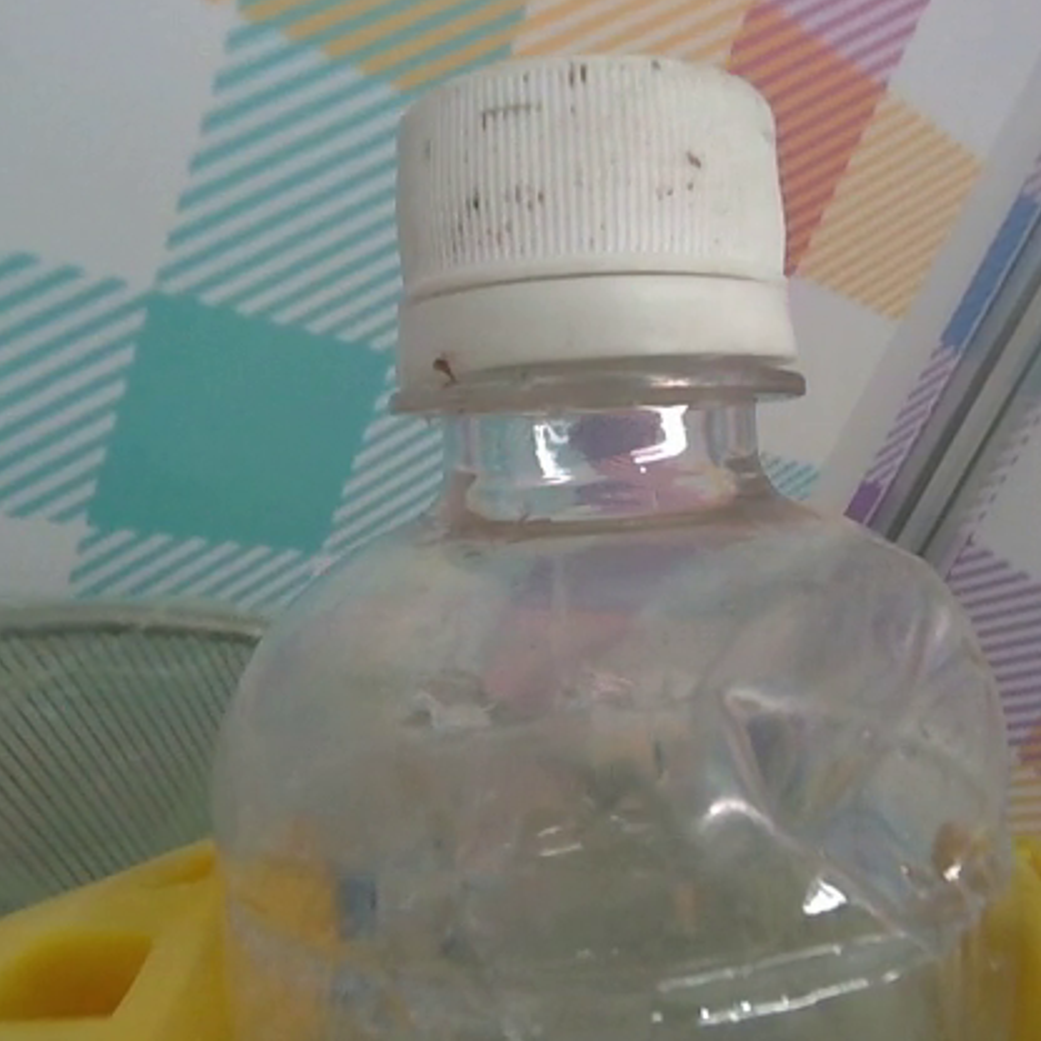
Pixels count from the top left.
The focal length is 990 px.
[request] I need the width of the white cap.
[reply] approximately 0.9 inches
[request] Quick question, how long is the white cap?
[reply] approximately 1.2 inches
